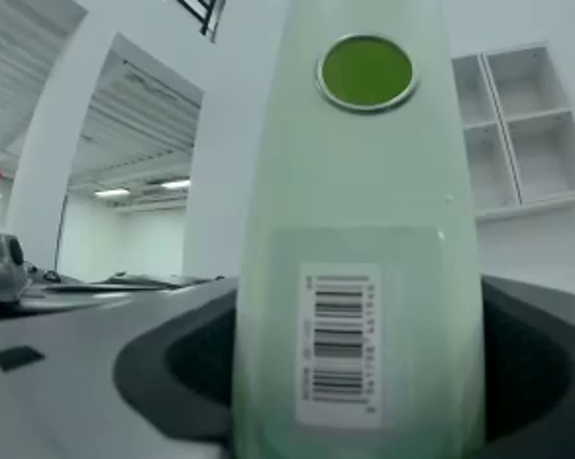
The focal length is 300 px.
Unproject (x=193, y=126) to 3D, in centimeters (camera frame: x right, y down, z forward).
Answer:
(-95.2, -94.6, 281.0)

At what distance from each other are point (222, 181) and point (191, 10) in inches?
65.35

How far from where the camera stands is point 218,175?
6.044 ft

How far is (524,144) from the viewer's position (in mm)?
934

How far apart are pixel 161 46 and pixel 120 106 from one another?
105.1cm

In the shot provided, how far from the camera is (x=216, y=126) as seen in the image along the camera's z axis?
192.4cm

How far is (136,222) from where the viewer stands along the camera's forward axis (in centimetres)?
479.9

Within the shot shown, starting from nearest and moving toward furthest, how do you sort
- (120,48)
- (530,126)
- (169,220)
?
(530,126)
(120,48)
(169,220)

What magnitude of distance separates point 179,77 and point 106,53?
0.57 metres

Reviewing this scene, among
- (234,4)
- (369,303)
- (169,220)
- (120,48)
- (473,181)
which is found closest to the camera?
(369,303)

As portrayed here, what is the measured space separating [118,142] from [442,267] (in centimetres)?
399.0

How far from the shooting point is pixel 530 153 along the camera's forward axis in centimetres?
92.3

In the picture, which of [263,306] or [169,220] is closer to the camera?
[263,306]

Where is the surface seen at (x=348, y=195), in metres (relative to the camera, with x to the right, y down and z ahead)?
(0.018, -0.010, 0.090)

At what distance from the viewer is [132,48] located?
1617mm

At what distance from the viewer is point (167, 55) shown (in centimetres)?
179.1

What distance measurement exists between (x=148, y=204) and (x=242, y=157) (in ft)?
11.09

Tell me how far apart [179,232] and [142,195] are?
107.4 cm

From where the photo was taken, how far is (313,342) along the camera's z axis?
84mm

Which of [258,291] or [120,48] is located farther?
[120,48]

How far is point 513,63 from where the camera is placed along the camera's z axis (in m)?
0.84

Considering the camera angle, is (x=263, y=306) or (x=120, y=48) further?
(x=120, y=48)

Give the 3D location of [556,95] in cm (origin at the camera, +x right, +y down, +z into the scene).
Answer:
(99.9, -43.4, 73.4)
